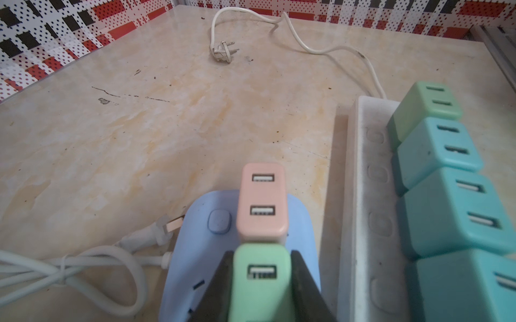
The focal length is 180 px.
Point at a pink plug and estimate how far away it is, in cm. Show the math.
Location: (262, 200)
Opposite edges: (261, 241), (265, 163)
Apparent size = sqrt((265 - 261)^2 + (241 - 163)^2) = 78 px
Real size ≈ 3.9 cm
Depth = focal length * real size / apparent size = 180 * 3.9 / 78 = 9.0 cm
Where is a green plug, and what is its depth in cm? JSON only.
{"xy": [261, 278], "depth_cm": 7.5}
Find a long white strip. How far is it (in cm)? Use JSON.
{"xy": [363, 167], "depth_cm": 15.8}
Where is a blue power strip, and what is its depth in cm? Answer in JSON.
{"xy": [195, 237], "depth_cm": 12.8}
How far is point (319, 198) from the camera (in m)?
0.175
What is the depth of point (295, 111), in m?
0.245
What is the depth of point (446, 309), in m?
0.081
